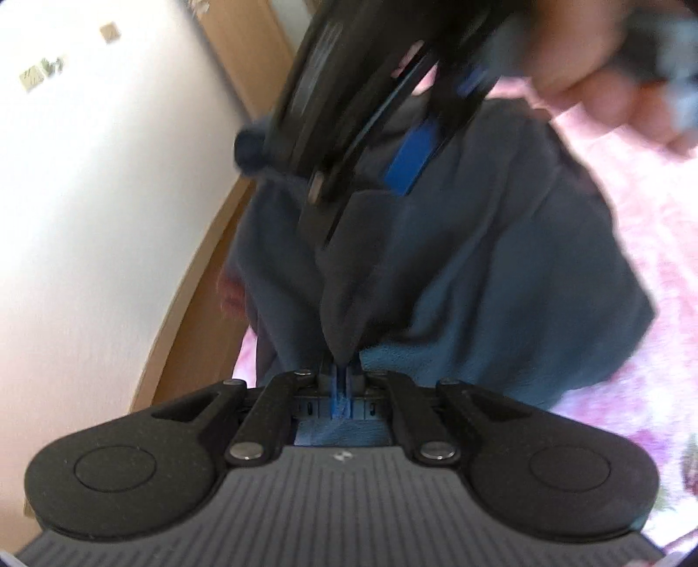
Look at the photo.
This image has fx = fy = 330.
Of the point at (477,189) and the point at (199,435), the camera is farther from the point at (477,189).
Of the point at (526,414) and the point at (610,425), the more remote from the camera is the point at (610,425).
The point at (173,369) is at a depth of 101.6 cm.
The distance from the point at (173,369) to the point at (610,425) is 118.9 cm.
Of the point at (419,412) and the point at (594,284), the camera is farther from the point at (594,284).
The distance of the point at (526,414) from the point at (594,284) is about 14.8 cm.
